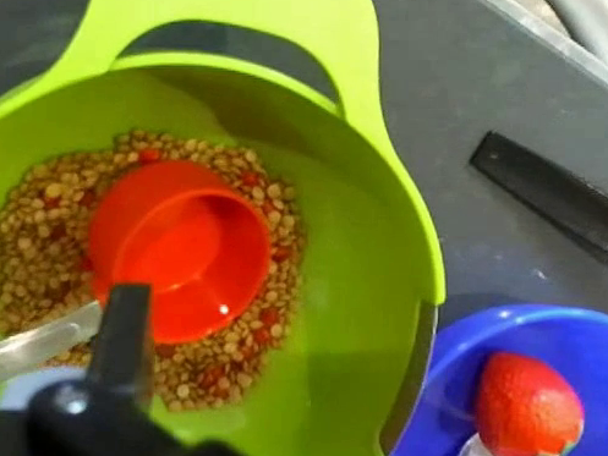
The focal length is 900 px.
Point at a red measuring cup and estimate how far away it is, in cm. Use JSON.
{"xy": [180, 234], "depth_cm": 35.4}
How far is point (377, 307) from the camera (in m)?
0.33
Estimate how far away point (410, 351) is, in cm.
31.7
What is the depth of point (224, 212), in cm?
35.2
